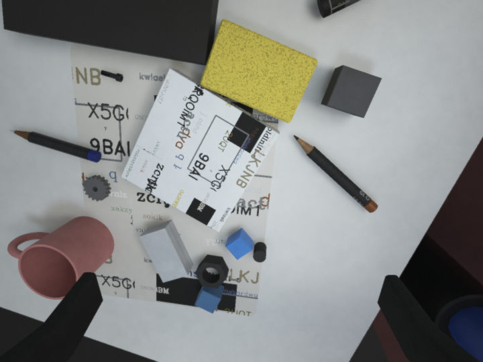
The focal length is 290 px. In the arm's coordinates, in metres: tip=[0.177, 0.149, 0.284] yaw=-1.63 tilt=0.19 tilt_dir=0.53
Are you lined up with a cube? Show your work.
Cube: pixel (351, 90)
Going straight down, the gripper lands at: (263, 157)
Offset right in the image: about 0.086 m
Offset up in the image: about 0.073 m
Image right, in the arm's axes = (cos(yaw), sin(yaw)) = (cos(-1.63), sin(-1.63)) = (-0.059, -0.998)
Image up, in the arm's axes = (-sin(yaw), cos(yaw)) = (0.998, -0.059)
Move = offset right * image right + offset up * image up = 0.086 * (-0.059, -0.998) + 0.073 * (0.998, -0.059) = (0.068, -0.090) m
Goal = tip + move = (0.177, 0.149) + (0.068, -0.090) = (0.245, 0.059) m
Distance to move = sqrt(0.068^2 + (-0.090)^2) = 0.113 m
Lined up (within 0.02 m)? 0.113 >= 0.02, so no
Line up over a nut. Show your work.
Nut: pixel (208, 277)
Going straight down, the gripper lands at: (263, 157)
Offset right in the image: about -0.071 m
Offset up in the image: about -0.182 m
Image right, in the arm's axes = (cos(yaw), sin(yaw)) = (cos(-1.63), sin(-1.63)) = (-0.059, -0.998)
Image up, in the arm's axes = (-sin(yaw), cos(yaw)) = (0.998, -0.059)
Move = offset right * image right + offset up * image up = -0.071 * (-0.059, -0.998) + (-0.182) * (0.998, -0.059) = (-0.177, 0.082) m
Goal = tip + move = (0.177, 0.149) + (-0.177, 0.082) = (0.000, 0.231) m
Distance to move = sqrt((-0.177)^2 + 0.082^2) = 0.195 m
Lined up to begin with (within 0.02 m)? 0.195 >= 0.02, so no
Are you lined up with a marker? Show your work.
Marker: pixel (337, 175)
Going straight down, the gripper lands at: (263, 157)
Offset right in the image: about 0.090 m
Offset up in the image: about -0.023 m
Image right, in the arm's axes = (cos(yaw), sin(yaw)) = (cos(-1.63), sin(-1.63)) = (-0.059, -0.998)
Image up, in the arm's axes = (-sin(yaw), cos(yaw)) = (0.998, -0.059)
Move = offset right * image right + offset up * image up = 0.090 * (-0.059, -0.998) + (-0.023) * (0.998, -0.059) = (-0.028, -0.088) m
Goal = tip + move = (0.177, 0.149) + (-0.028, -0.088) = (0.149, 0.061) m
Distance to move = sqrt((-0.028)^2 + (-0.088)^2) = 0.092 m
Lined up (within 0.02 m)? 0.092 >= 0.02, so no
